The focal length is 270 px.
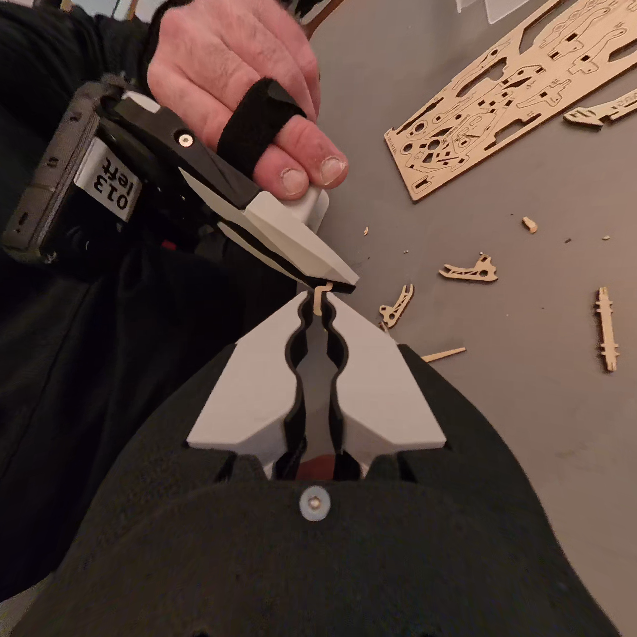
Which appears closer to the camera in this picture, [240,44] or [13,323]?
[240,44]

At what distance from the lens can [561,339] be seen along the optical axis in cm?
14.2

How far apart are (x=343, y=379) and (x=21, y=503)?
229mm

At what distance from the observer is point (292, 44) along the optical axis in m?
0.142

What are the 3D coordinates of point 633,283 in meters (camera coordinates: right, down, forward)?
(0.155, -0.017, 0.131)

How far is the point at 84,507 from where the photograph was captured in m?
0.192

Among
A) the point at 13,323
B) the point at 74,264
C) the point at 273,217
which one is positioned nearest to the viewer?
the point at 273,217

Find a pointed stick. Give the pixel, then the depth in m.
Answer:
(445, 354), 0.171 m

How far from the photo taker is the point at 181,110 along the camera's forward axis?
5.19 inches

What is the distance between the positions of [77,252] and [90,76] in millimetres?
237

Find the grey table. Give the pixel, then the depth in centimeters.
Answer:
[531,425], 14.1 centimeters

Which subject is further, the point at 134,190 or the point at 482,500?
the point at 134,190

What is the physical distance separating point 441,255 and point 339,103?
0.244 metres

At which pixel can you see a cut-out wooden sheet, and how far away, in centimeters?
(517, 86), 18.9 centimeters

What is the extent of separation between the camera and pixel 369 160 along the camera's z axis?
0.259 metres

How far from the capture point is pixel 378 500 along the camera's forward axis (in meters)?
0.050

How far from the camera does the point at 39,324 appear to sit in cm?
18.1

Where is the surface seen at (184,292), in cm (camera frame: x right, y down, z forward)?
(-13.4, -2.6, 26.8)

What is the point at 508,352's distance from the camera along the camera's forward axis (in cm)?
15.4

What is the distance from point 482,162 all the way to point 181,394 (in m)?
0.236
